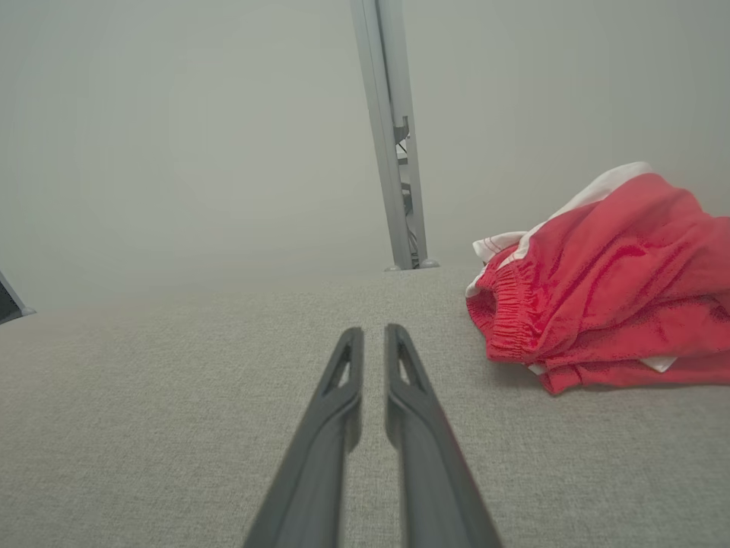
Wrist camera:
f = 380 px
So how far away from us is the garment @ (642,289) in this picture (centimeters)? 21.6
depth of the point at (58,478)
Use centimeters. 23.5
I want to know how far the garment @ (642,289) is from the point at (604,495). Use centimeters. 12.0
At what distance from the camera does the point at (236,498) appear (centimeters)? 19.9
Distance from camera to the point at (39,196): does it exceed 170 cm? True or false? false
Need depth of the point at (521,192) from the camera. Use centimeters. 66.1
How far off is the point at (604,495) from whoever took this picture (centimeters)? 16.5
